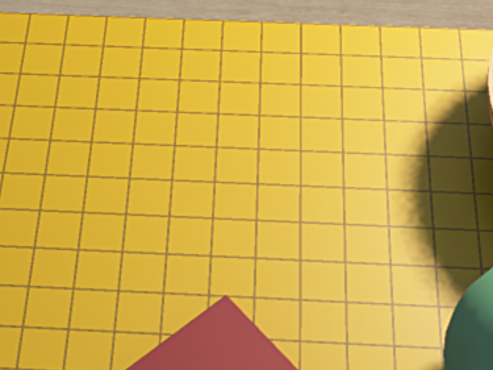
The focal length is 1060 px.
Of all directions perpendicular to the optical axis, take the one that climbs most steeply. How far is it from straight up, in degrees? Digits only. 56
